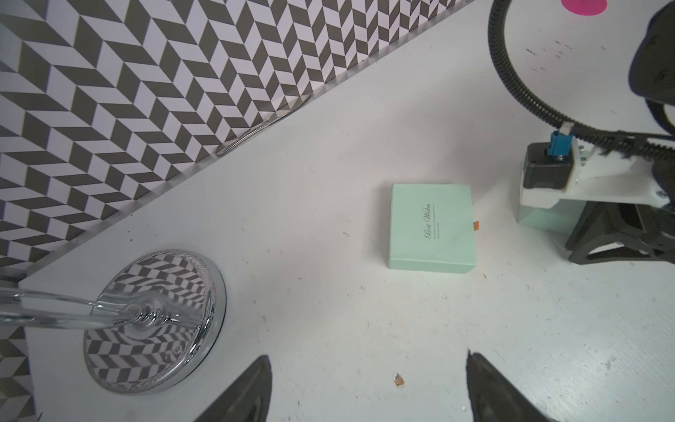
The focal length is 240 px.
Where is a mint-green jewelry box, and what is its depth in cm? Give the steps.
Position in the image: (432, 241)
Opposite edges: (390, 226), (473, 229)
Size in pixels = sqrt((473 - 390)^2 + (229 - 226)^2) = 83 px
True size ≈ 8.6 cm
Depth = focal length * true size / size in pixels = 240 * 8.6 / 83 = 24.9 cm
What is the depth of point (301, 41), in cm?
35.3
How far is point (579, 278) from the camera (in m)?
0.258
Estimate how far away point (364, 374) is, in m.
0.245
